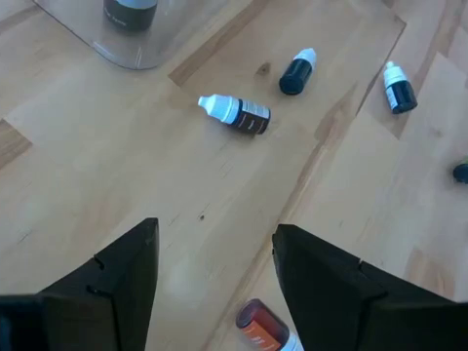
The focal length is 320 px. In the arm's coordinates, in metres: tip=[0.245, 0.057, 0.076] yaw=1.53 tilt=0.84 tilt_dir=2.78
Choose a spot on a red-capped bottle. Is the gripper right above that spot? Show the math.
Red-capped bottle: at (260, 327)
Spot straight below the gripper: (164, 268)
Gap right in the image ≈ 0.049 m
Gap up in the image ≈ -0.030 m
Image right, in the arm's axes = (cos(yaw), sin(yaw)) = (cos(1.53), sin(1.53)) = (0.041, 0.999)
Image up, in the arm's axes = (-sin(yaw), cos(yaw)) = (-0.999, 0.041)
Move = gap right × image right + gap up × image up = 0.049 × (0.041, 0.999) + (-0.030) × (-0.999, 0.041) = (0.032, 0.048) m
New position = tip + move = (0.245, 0.057) + (0.032, 0.048) = (0.277, 0.105) m
Distance to move = √(0.032² + 0.048²) = 0.058 m
Lined up (within 0.02 m)? 0.058 ≥ 0.02, so no
